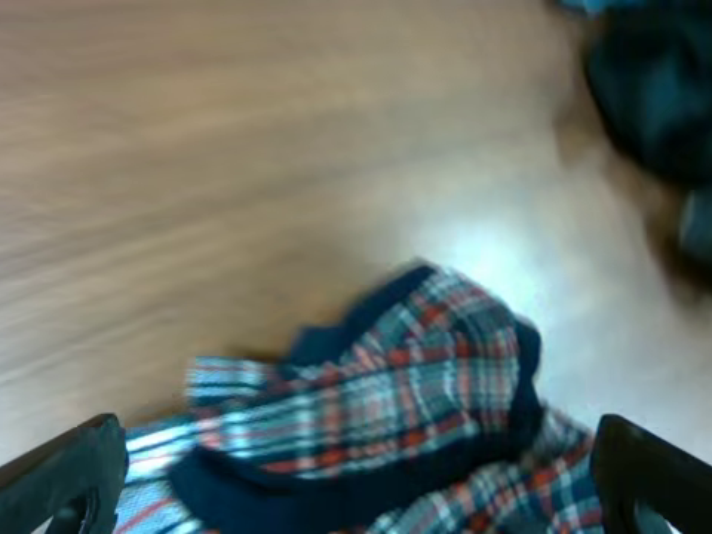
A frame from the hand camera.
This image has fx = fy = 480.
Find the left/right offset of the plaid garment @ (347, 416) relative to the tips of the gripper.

Left by 0.006 m.

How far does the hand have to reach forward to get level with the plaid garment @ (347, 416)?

0.103 m.

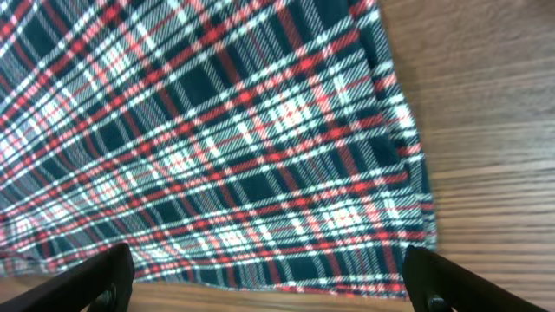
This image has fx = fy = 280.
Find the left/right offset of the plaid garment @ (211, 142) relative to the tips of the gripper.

Left by 0.041 m.

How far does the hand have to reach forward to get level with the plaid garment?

0.095 m.

